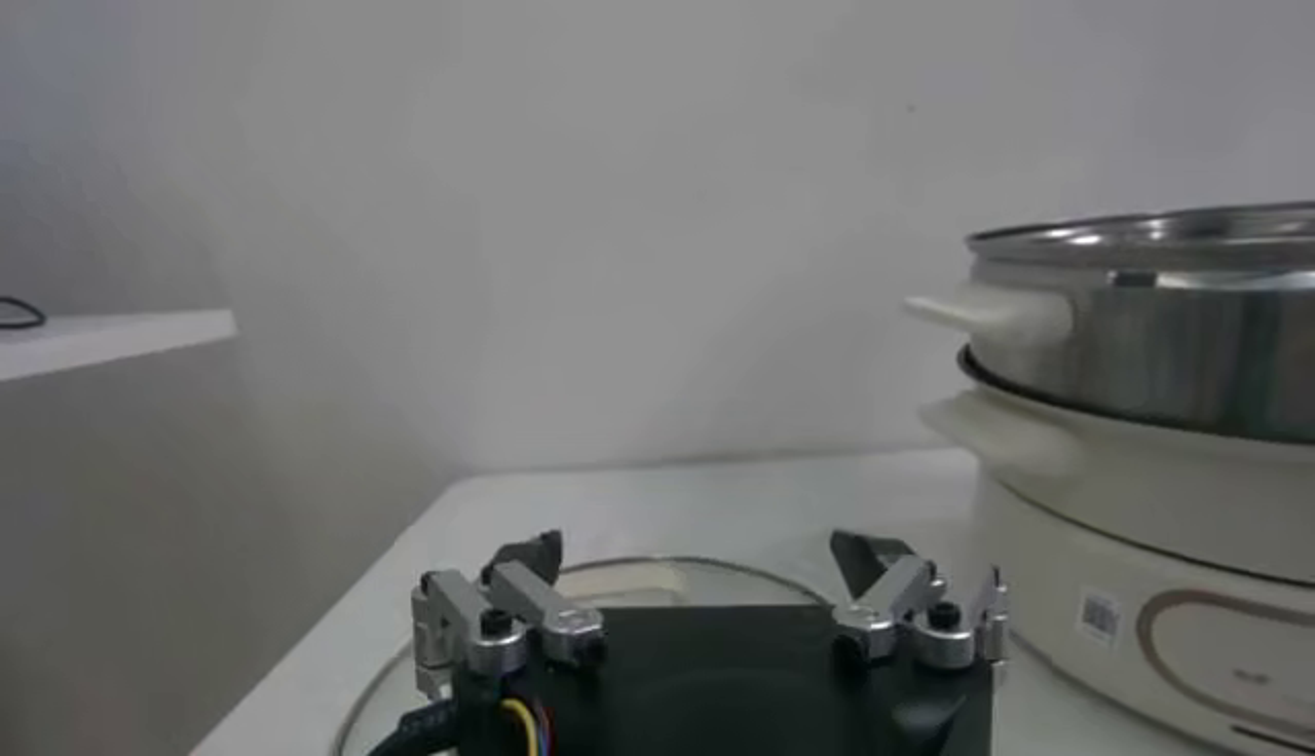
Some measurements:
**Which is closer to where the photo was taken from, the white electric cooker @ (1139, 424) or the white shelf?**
the white electric cooker

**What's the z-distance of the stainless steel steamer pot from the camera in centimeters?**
25.4 cm

